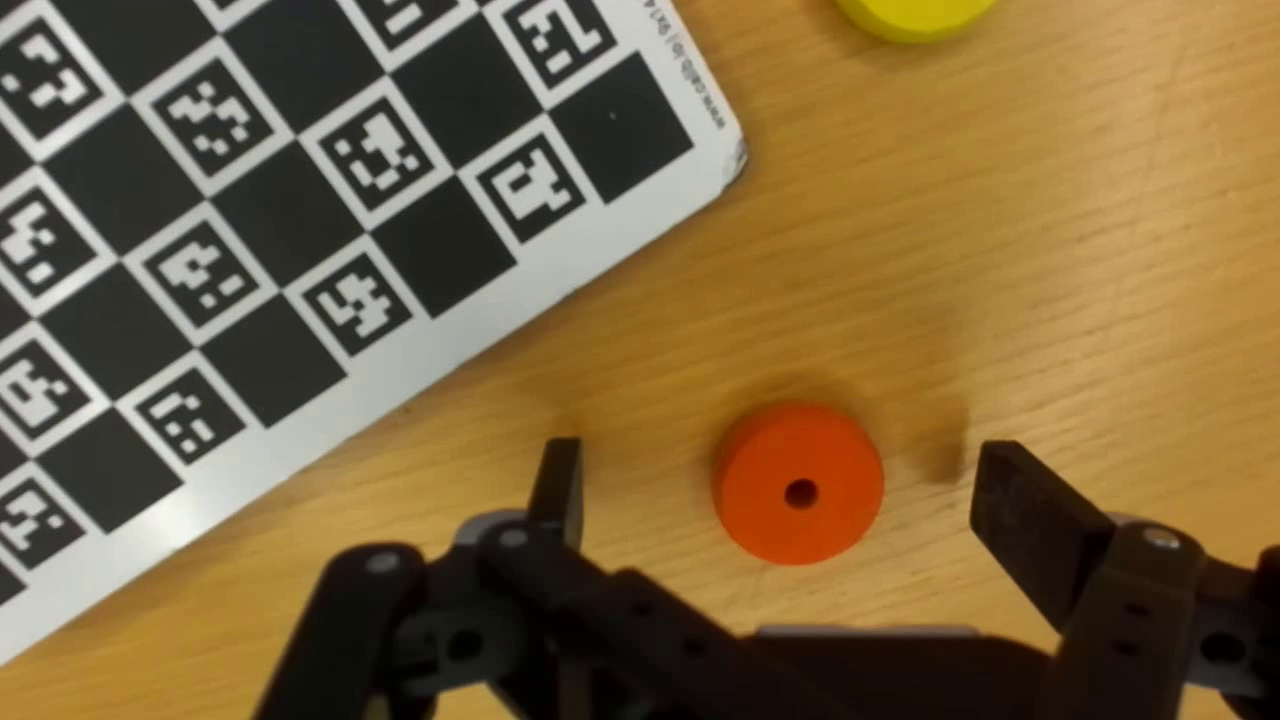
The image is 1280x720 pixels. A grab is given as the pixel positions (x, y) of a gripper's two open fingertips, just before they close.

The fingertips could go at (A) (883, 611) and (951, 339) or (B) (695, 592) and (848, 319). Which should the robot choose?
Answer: B

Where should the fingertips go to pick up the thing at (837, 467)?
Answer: [[673, 527], [916, 417]]

